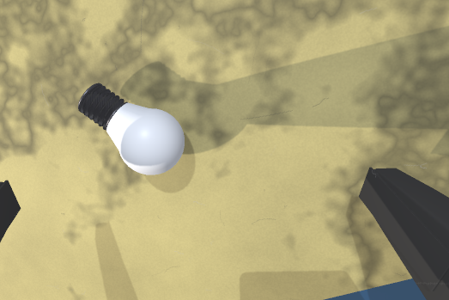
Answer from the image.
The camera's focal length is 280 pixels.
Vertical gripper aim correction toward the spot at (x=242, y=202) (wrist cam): Down.
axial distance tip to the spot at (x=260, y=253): 1.2 centimeters.
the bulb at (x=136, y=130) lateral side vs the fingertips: Left.
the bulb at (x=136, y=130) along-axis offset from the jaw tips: 1.9 centimeters.
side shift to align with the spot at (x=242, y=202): Right: 2.3 centimeters.
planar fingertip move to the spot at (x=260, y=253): Right: 3.1 centimeters, down: 4.7 centimeters.
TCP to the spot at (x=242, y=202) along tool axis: 2.1 centimeters.
